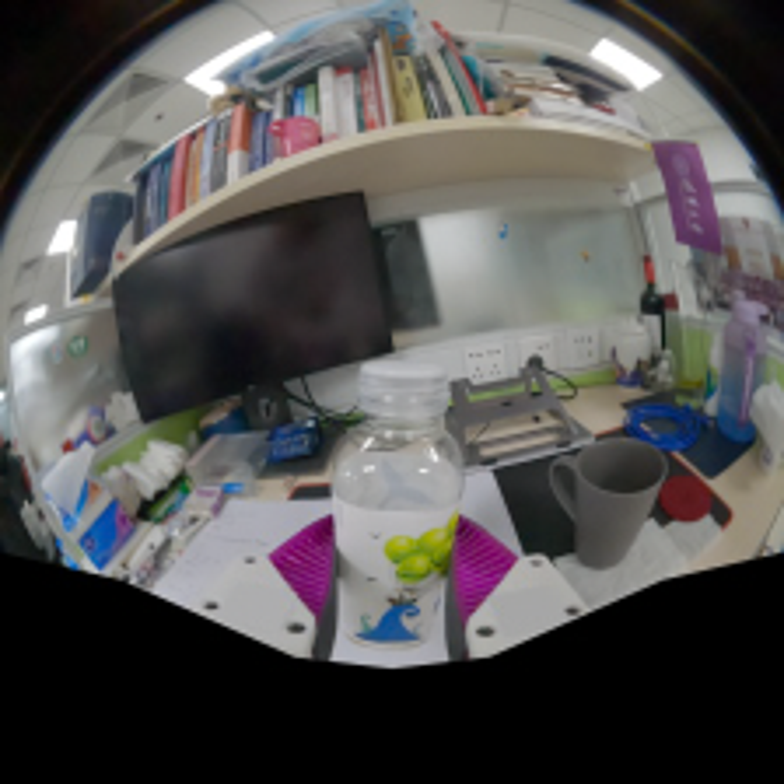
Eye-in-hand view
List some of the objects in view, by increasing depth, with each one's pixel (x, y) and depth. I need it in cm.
gray mug: [610, 491], 22.2 cm
black computer monitor: [299, 288], 49.9 cm

